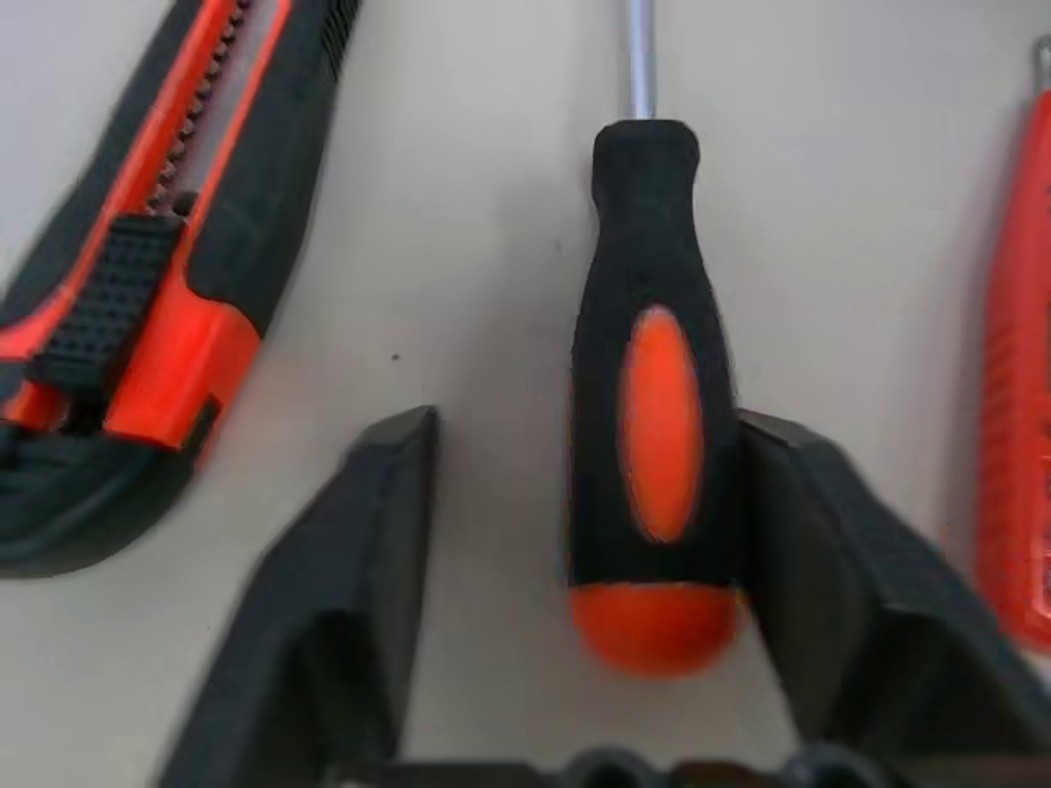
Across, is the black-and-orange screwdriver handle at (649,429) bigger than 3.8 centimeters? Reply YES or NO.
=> NO
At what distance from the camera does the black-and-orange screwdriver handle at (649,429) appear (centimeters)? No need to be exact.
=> around 8 centimeters
